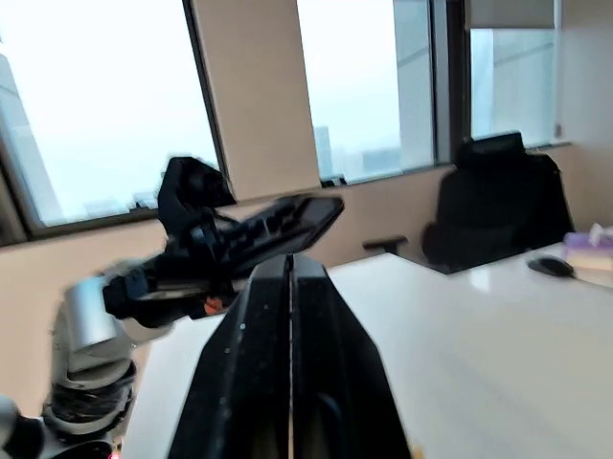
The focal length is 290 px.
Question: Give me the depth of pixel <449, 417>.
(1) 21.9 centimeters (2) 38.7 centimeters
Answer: 2

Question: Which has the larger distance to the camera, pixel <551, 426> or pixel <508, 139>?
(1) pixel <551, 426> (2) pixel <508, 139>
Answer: 2

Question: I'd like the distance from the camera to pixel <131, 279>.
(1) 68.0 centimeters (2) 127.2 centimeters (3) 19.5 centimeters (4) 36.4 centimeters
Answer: 3

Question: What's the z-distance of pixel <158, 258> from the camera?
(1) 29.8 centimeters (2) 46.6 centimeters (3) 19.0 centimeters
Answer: 3

